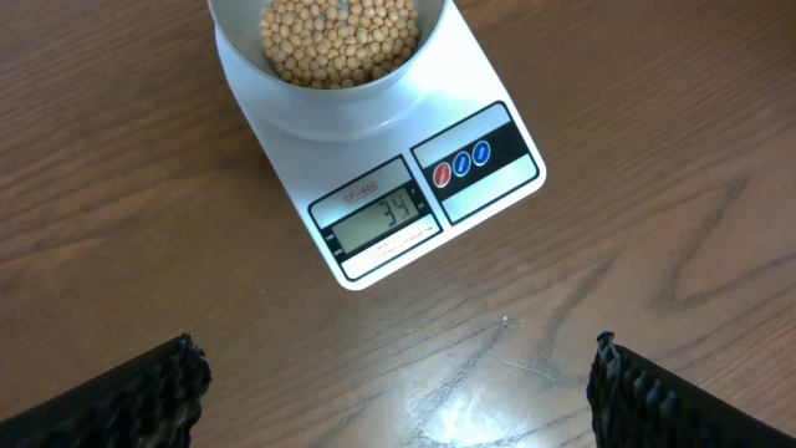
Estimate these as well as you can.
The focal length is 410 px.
What is the camera-frame offset (left/right, up/down, forward/back) of the scale at (402, 153) relative to the display at (393, 209)? [mm] Roughly is fine. Positive means right and down and forward. Answer in JSON.
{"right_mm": 5, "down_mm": -35, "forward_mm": 0}

is the display narrow enough for a gripper opening of 8 millimetres? Answer in JSON.
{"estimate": false}

